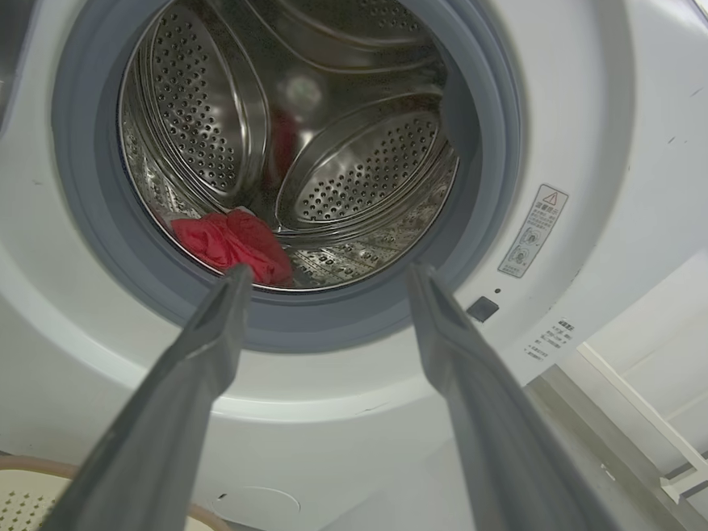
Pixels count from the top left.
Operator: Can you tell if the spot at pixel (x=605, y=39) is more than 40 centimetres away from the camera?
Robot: no
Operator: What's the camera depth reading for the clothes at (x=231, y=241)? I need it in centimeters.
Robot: 46.9
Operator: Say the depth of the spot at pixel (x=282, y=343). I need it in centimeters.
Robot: 38.7
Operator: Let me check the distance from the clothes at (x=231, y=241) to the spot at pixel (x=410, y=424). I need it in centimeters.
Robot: 29.1
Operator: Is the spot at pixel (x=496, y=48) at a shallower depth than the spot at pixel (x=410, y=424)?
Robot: yes
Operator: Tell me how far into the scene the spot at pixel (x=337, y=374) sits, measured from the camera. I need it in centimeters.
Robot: 41.8
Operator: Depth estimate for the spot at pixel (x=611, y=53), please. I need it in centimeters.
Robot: 25.5
